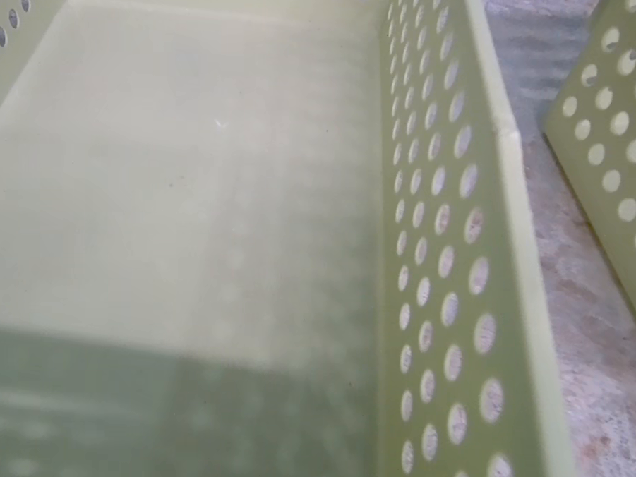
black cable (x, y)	Not in frame
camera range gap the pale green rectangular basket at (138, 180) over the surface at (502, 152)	9.1 cm
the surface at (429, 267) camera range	14.8 cm
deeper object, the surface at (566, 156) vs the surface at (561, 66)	The surface at (561, 66)
